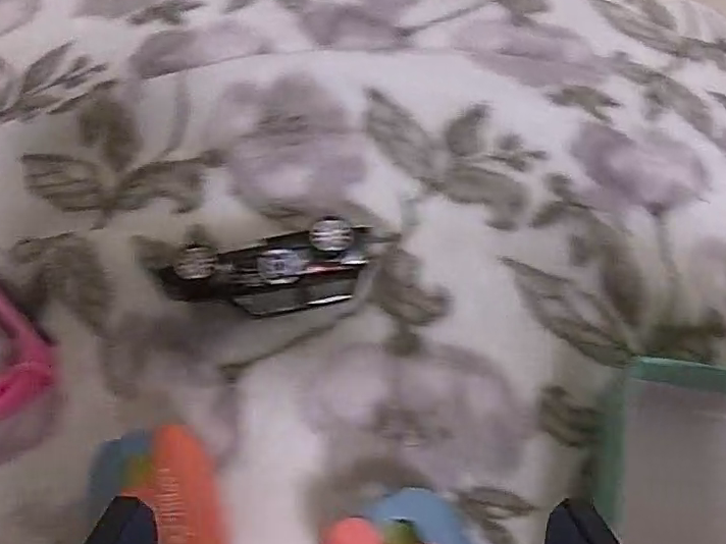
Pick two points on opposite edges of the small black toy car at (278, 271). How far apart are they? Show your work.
Actual size ≈ 6.8 cm
Edges: (167, 293), (371, 254)
Apparent size = sqrt((371 - 167)^2 + (293 - 254)^2) = 208 px
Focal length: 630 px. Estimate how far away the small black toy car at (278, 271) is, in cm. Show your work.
Depth = focal length * actual size / apparent size = 630 * 6.8 / 208 = 20.6 cm
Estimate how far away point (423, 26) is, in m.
0.279
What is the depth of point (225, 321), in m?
0.222
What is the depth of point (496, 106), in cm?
25.9
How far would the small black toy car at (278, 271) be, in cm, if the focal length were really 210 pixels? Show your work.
Depth = focal length * actual size / apparent size = 210 * 6.8 / 208 = 6.9 cm
